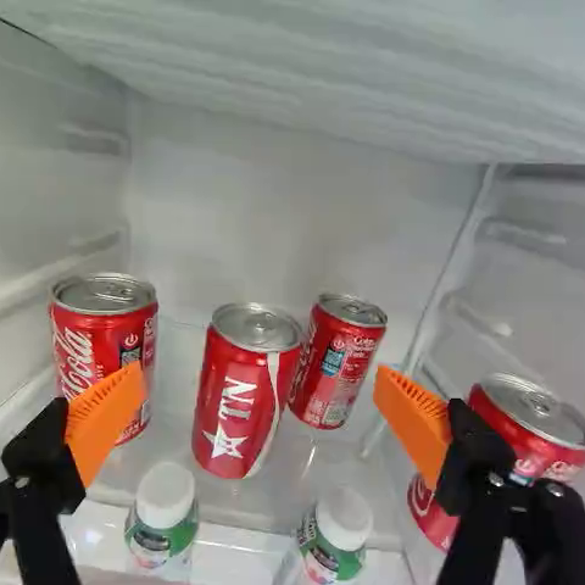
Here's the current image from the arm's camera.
the red can width (real) ... 5.2 centimetres
length (the red can) ... 11.3 centimetres
the red can camera range ... 16.3 centimetres
